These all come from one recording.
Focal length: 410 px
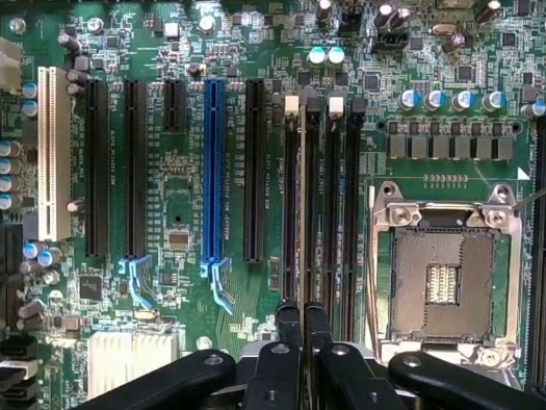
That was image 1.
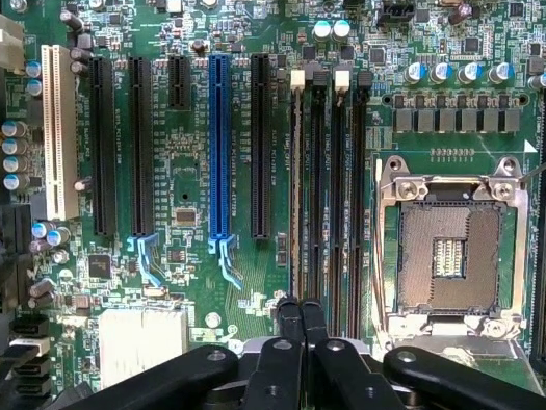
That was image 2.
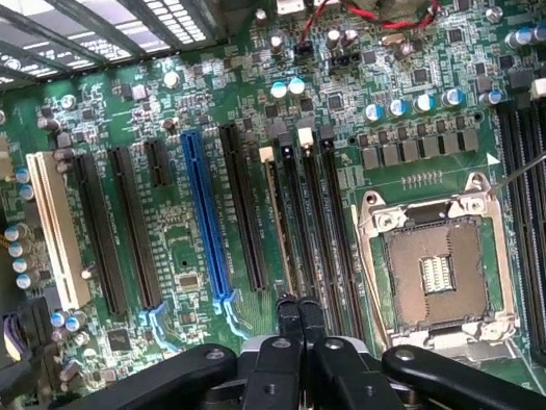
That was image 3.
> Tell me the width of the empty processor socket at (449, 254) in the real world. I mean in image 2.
4.9 cm
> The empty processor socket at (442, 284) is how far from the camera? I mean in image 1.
20.5 cm
